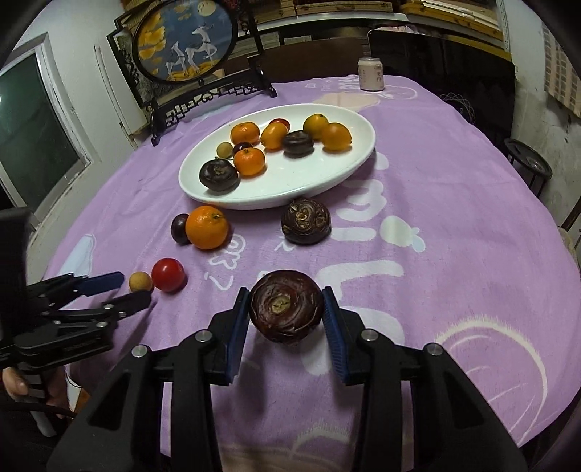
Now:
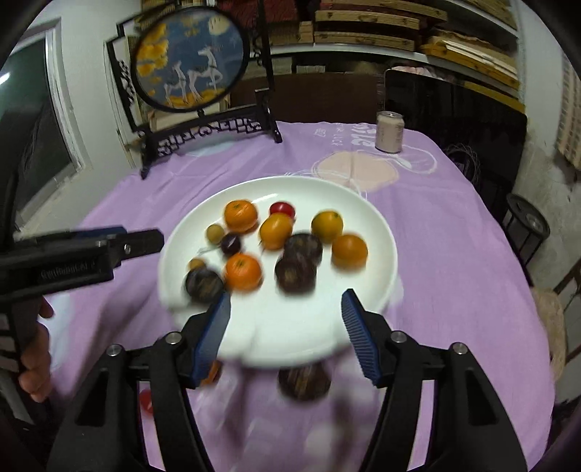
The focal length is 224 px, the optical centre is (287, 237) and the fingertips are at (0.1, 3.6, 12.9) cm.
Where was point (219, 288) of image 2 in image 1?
[230, 172]
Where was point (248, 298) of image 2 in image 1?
[254, 179]
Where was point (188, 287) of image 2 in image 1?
[204, 175]
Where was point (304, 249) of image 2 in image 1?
[297, 138]
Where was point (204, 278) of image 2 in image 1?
[217, 166]
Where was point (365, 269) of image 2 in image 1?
[350, 151]
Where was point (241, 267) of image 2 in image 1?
[247, 154]
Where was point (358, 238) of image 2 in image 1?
[340, 125]
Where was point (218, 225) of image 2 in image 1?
[227, 142]
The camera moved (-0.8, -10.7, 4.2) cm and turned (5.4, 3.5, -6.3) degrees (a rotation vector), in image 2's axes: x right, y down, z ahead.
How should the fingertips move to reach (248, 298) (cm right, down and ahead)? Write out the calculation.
In image 1: (254, 179)
Lens distortion: small
Corrected for the turn = (254, 179) rotated by (-5.4, -3.5, 6.3) degrees = (246, 197)
Parallax in y = 197 - 298 = -101 px
Pixels from centre = 197 - 237 = -40 px
Depth = (focal length × move down - pixels from centre × move ahead) / parallax = (224 × (-10.7) - (-40) × 4.2) / (-101) = (-2396.8 - (-168)) / (-101) = -2228.8 / (-101) = 22.1 cm
Right of the camera ≈ -4.0 cm
Down from the camera ≈ 6.3 cm
Offset = (right, down, depth) - fingertips = (-4.0, 6.3, 22.1) - (0.1, 3.6, 12.9) = (-4.1, 2.7, 9.2) cm
Between the fingers? no
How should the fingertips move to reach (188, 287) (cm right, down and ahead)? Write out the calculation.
In image 1: (204, 175)
Lens distortion: too large to triangulate
Depth by eye ≈ 19.1 cm
Right of the camera ≈ -9.3 cm
Down from the camera ≈ 4.7 cm
Offset = (right, down, depth) - fingertips = (-9.3, 4.7, 19.1) - (0.1, 3.6, 12.9) = (-9.4, 1.1, 6.2) cm
Between the fingers? no
